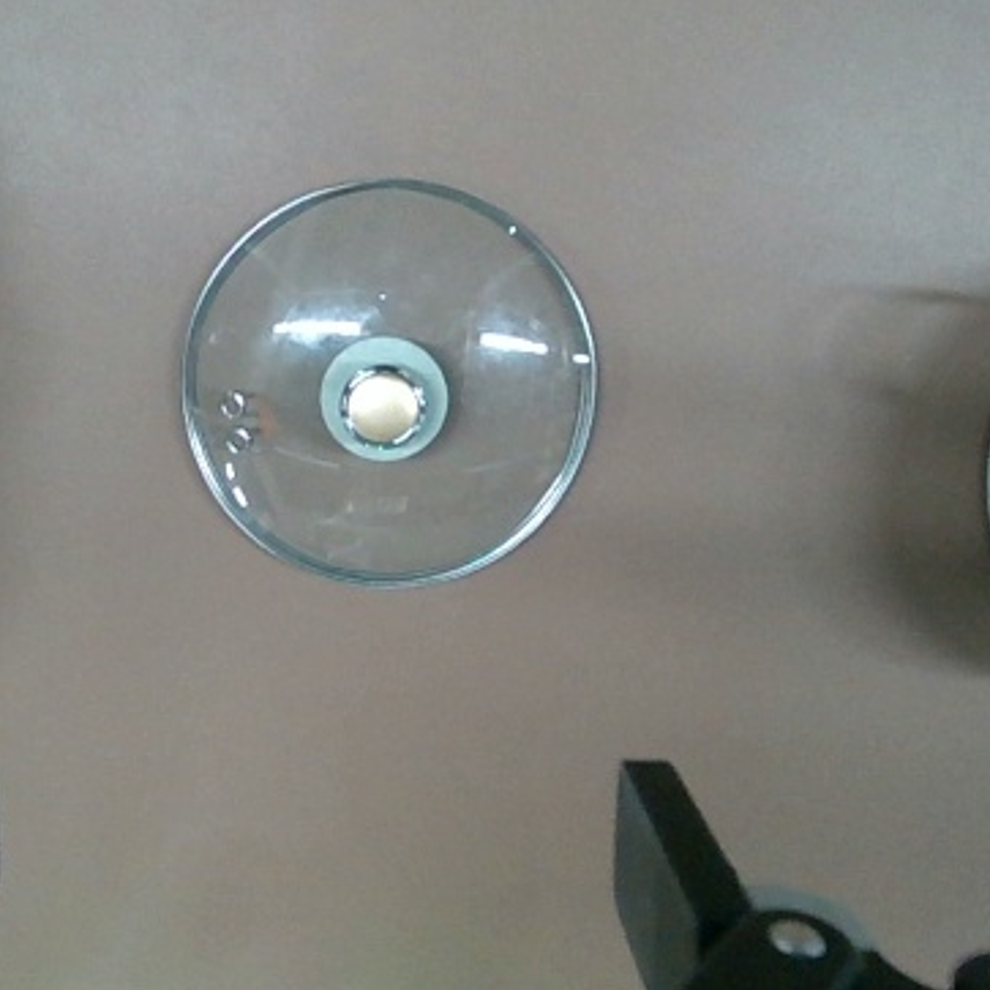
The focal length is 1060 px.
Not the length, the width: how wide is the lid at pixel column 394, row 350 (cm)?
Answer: 24.2
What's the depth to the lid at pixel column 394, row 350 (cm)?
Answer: 58.3
